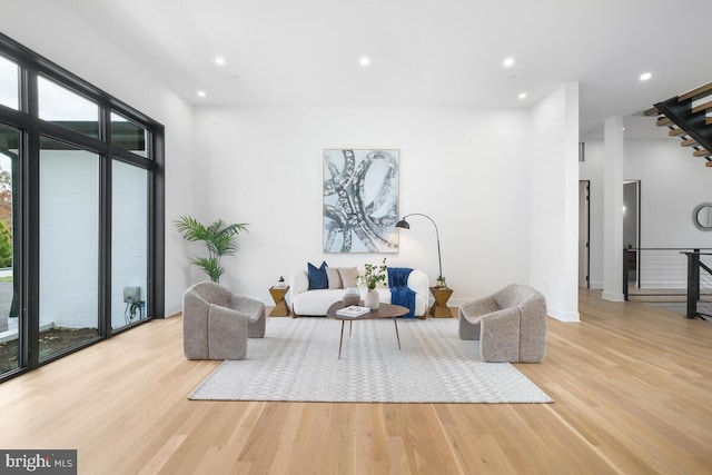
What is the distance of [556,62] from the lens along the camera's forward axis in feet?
15.1

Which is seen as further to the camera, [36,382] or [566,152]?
[566,152]

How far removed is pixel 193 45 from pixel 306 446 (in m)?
4.35

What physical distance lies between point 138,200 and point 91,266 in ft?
4.14

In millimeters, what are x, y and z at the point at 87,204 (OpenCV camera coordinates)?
(-2943, -366, 3979)

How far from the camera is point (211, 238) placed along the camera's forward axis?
5.80 meters

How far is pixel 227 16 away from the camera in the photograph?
365 centimetres

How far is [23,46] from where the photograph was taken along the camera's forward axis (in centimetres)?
309

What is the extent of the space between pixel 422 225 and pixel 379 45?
3.02 m

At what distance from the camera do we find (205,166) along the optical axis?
6230 mm

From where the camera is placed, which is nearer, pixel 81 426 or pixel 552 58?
pixel 81 426

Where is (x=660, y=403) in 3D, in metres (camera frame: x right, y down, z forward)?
(2.23, 1.21, 2.66)

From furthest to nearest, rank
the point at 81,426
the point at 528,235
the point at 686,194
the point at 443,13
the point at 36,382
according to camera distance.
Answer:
1. the point at 686,194
2. the point at 528,235
3. the point at 443,13
4. the point at 36,382
5. the point at 81,426

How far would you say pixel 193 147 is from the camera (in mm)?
6230

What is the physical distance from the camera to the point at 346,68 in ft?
15.7

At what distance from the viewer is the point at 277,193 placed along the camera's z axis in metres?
6.25

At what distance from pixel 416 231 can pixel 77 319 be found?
15.7 feet

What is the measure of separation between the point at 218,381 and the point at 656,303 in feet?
25.0

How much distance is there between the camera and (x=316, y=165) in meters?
6.25

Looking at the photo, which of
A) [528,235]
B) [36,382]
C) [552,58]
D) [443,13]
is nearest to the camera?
[36,382]

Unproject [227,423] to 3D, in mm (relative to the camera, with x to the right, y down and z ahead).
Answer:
(-828, 1198, 2342)

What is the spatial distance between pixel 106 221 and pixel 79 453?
2.93 meters

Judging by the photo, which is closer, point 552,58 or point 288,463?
point 288,463
